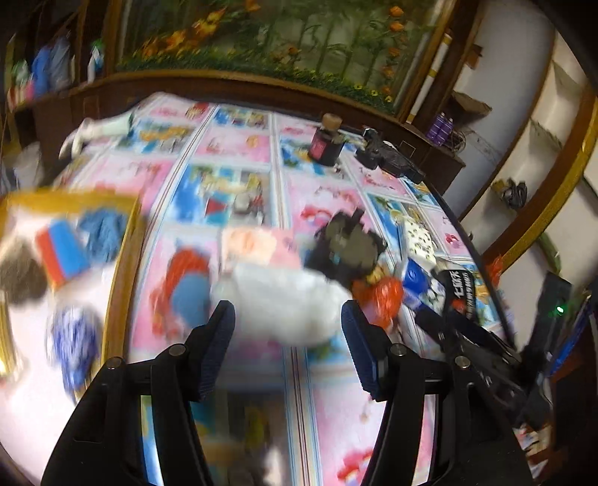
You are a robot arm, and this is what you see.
[request] How far off is the crumpled white cloth near x=283, y=299 from whoever took this picture, in cm? Use a full sentence.
[reply] Relative to the camera, the crumpled white cloth near x=283, y=299 sits at a depth of 15.8 cm.
[request] The surface at x=274, y=137 and the surface at x=429, y=317: which of them is farther from the lens? Use a full sentence.
[reply] For the surface at x=274, y=137 versus the surface at x=429, y=317, the deeper object is the surface at x=274, y=137.
[request] Estimate the true distance between the surface at x=292, y=204 and the crumpled white cloth near x=283, y=299. Measure in cm. Use a full sentence.
[reply] In the real scene, the surface at x=292, y=204 and the crumpled white cloth near x=283, y=299 are separated by 17.3 cm, point to point.
[request] What distance separates the surface at x=261, y=159 from the surface at x=329, y=219, in cm? Use a full sentence.
[reply] distance from the surface at x=261, y=159 to the surface at x=329, y=219 is roughly 15.6 cm
[request] From where the camera sits, does the surface at x=238, y=355 lie nearer than the surface at x=261, y=159? Answer yes or no.
[reply] Yes
[request] Straight-line distance, the surface at x=286, y=216 to the surface at x=429, y=317, in cm? Use a full sentence.
[reply] The real-world distance between the surface at x=286, y=216 and the surface at x=429, y=317 is approximately 20.0 cm.
[request] Give me the depth of the surface at x=286, y=216. Measure in cm. Use a full sentence.
[reply] The camera is separated from the surface at x=286, y=216 by 28.6 cm.
